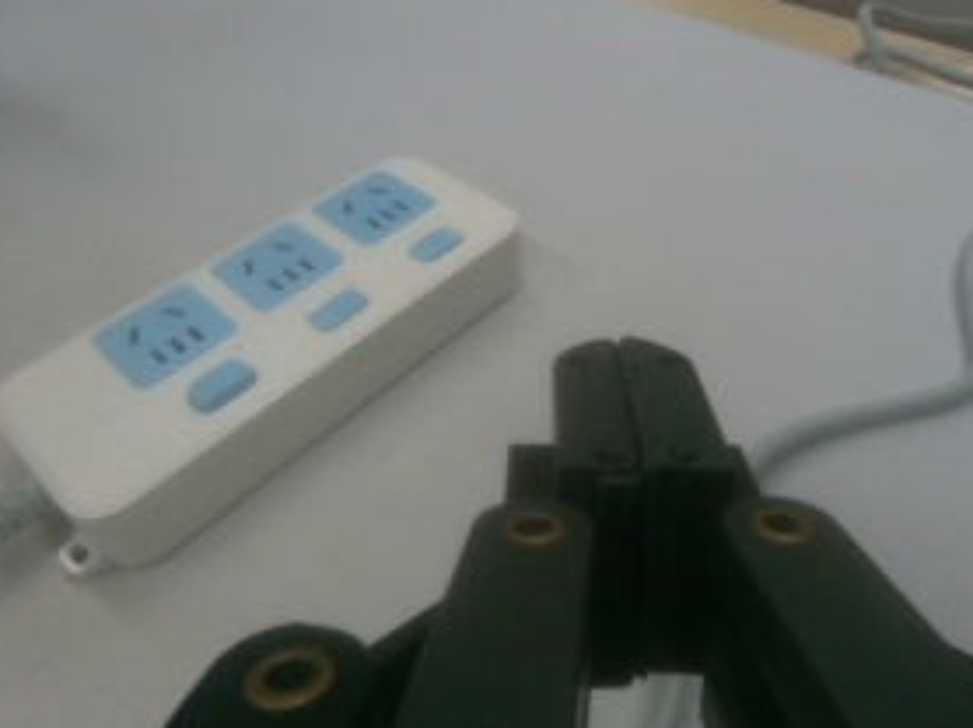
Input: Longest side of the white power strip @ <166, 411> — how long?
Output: It measures roughly 16.2 cm.
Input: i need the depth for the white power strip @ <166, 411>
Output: Looks like 21.4 cm.
